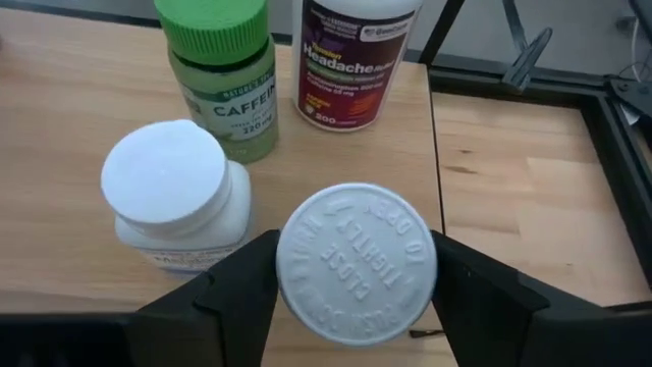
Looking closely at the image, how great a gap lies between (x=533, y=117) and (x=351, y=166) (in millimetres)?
201

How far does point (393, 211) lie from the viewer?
0.302 ft

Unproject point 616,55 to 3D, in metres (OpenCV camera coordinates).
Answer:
(0.289, -0.129, 0.325)

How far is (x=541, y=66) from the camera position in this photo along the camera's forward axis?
30.8 centimetres

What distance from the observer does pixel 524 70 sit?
0.961ft

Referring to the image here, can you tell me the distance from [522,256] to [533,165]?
3.29 inches

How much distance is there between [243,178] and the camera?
13.3 centimetres

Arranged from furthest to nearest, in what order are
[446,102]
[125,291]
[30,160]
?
[446,102]
[30,160]
[125,291]

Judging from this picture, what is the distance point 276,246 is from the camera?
9.3 cm

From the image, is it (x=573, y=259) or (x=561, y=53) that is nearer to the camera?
(x=573, y=259)

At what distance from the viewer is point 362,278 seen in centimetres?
8.9

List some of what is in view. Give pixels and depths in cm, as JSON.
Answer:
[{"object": "green-capped bottle", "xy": [220, 70], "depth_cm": 14.0}, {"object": "white bottle", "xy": [356, 270], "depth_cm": 9.0}]

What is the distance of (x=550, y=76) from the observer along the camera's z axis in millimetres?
300

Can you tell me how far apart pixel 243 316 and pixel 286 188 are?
0.433 ft

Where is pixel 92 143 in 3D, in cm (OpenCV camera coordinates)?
(-14.5, -2.7, 20.5)

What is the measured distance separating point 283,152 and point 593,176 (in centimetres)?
25.7

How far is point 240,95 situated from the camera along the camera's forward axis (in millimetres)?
154

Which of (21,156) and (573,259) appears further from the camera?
(573,259)
